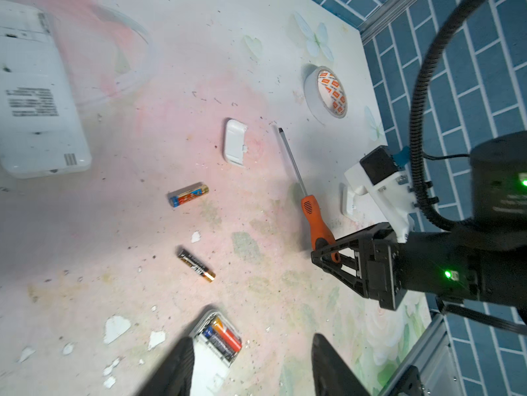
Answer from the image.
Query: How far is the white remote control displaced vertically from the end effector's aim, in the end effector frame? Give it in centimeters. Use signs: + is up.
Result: -14.3
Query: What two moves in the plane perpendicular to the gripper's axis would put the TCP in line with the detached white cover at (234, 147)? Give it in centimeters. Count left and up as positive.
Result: (+1.7, +3.3)
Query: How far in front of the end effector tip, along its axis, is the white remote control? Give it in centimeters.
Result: 7.8
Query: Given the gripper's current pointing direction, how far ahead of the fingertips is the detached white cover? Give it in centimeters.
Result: 23.1
